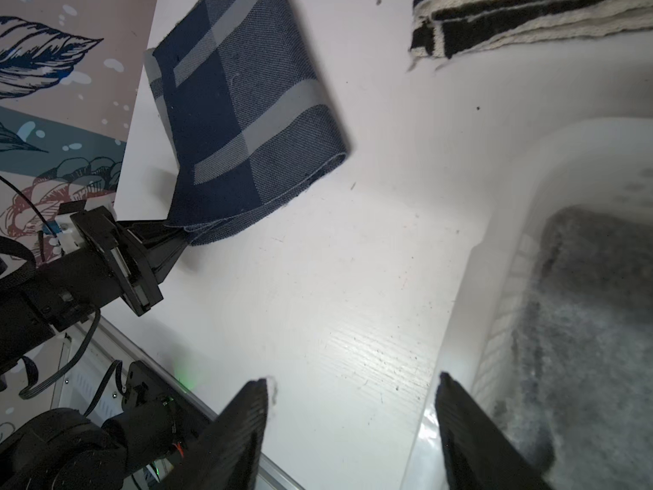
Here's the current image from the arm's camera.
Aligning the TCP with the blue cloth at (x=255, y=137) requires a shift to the left.
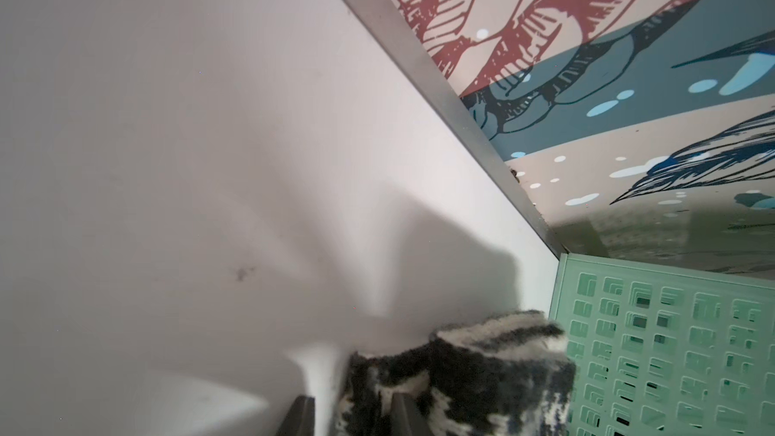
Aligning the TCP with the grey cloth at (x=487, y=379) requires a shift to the right.
